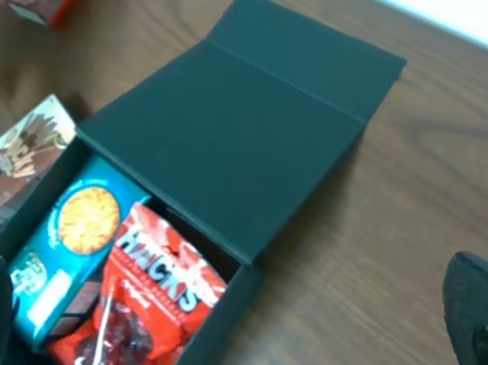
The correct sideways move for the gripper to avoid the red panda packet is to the right.
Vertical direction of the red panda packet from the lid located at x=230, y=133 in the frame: down
